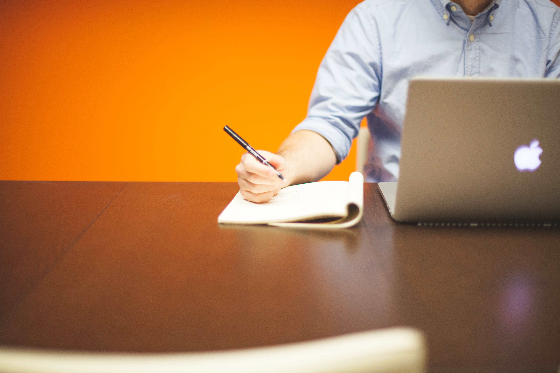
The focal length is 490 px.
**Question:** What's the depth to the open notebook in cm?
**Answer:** 73.3 centimetres

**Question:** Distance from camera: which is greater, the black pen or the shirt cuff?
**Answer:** The shirt cuff

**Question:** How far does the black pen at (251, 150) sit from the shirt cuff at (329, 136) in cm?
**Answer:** 29.6 centimetres

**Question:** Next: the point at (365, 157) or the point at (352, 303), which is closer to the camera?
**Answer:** The point at (352, 303)

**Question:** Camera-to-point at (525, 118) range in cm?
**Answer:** 60.7 centimetres

